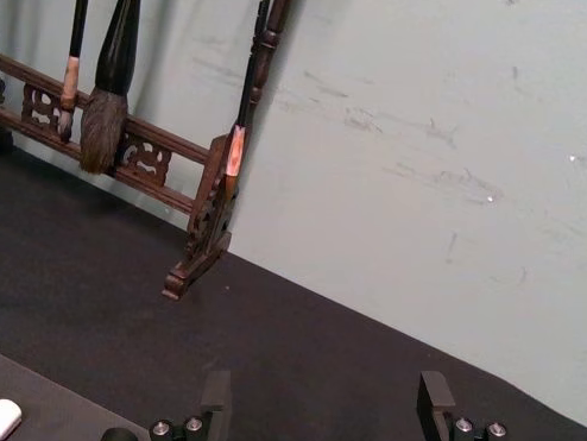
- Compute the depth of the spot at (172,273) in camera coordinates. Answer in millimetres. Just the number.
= 361
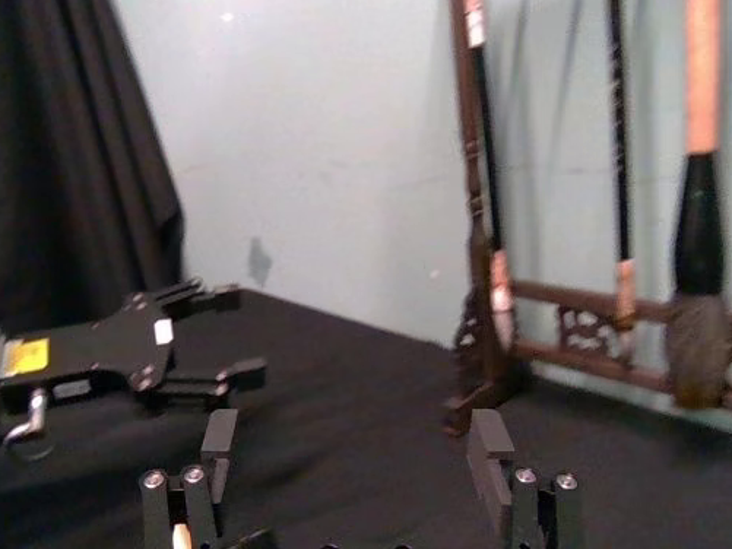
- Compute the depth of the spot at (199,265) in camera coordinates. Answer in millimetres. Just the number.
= 961
